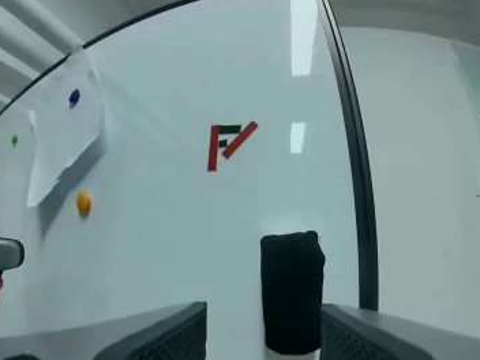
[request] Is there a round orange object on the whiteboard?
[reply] Yes, there is.
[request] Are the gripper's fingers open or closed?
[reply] The gripper is open, with a gap between its fingers.
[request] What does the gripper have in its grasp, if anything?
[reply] Nothing that can be clearly seen.
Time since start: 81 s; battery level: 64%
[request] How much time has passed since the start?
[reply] 81 s
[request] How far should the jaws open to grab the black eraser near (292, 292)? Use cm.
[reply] 5.8
